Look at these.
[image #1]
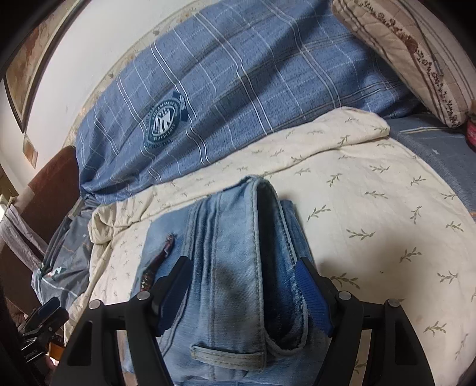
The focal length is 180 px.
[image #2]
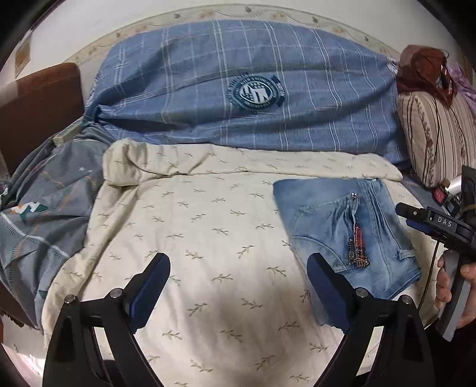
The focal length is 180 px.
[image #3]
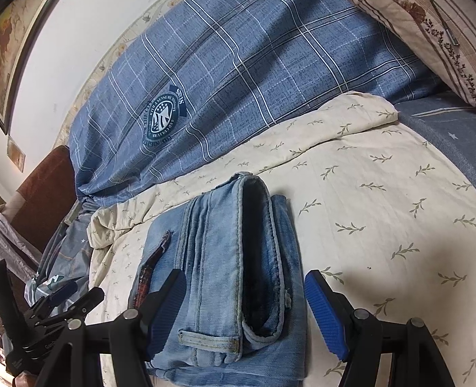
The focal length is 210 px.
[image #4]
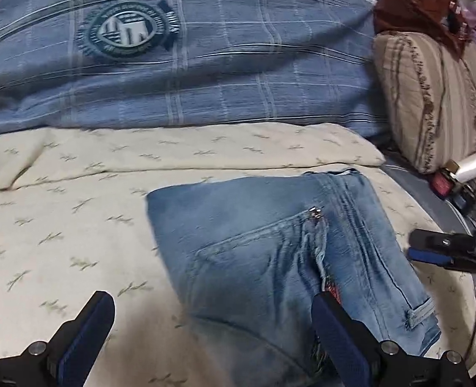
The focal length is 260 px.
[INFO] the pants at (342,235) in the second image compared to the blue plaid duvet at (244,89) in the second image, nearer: The pants.
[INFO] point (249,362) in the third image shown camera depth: 118 millimeters.
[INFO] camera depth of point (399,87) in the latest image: 428 millimeters.
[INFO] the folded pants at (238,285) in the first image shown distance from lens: 126 millimeters.
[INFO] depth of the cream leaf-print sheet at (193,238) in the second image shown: 271 millimeters.
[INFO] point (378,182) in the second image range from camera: 256 millimeters.
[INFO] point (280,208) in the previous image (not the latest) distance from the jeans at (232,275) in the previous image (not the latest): 92 millimeters.
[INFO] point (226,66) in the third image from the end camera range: 396 millimeters.
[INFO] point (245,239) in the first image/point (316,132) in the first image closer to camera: Point (245,239) in the first image.
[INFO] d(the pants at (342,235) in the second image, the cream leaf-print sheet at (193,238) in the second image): 210 millimeters.
